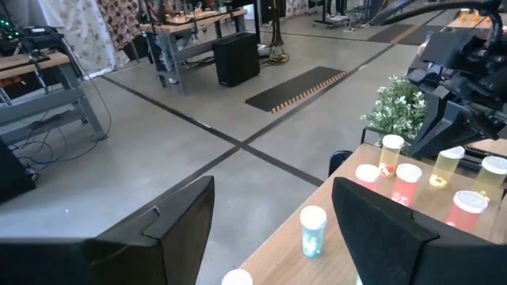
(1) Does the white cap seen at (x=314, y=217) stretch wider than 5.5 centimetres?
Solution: no
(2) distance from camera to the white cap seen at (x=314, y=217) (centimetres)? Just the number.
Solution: 27.1
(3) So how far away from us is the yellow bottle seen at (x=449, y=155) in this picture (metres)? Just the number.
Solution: 0.337
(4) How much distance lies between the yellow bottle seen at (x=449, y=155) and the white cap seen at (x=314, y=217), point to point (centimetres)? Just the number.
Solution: 21.6
